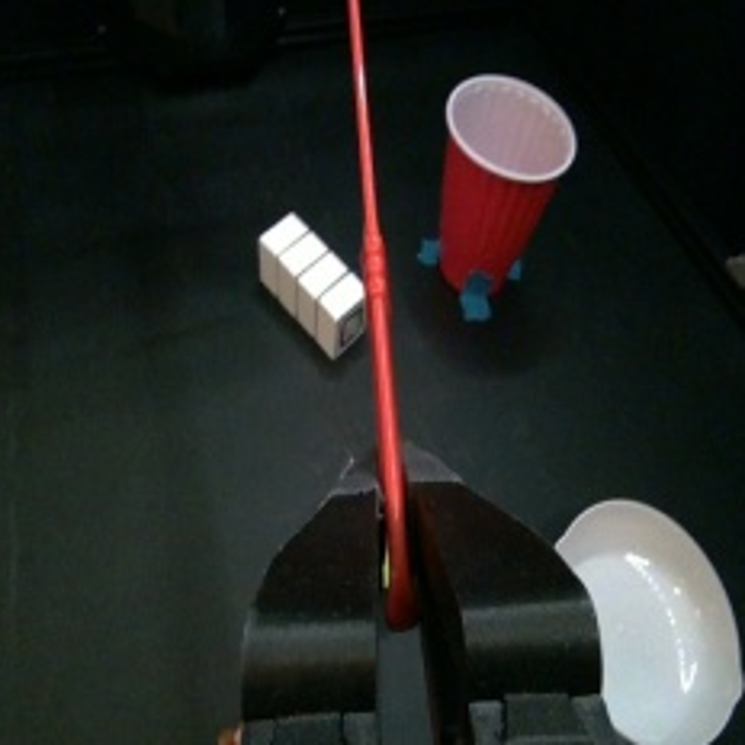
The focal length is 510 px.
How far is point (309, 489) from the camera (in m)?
0.36
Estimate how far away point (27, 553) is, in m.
0.32
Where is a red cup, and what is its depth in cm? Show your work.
Position in the image: (508, 146)
Edge pixels: (443, 180), (555, 186)
Apparent size = √((555 - 443)² + (186 - 180)²) = 112 px
Actual size ≈ 8.7 cm
Distance = focal length × actual size / apparent size = 510 × 8.7 / 112 = 39.6 cm
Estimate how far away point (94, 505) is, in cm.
33.5
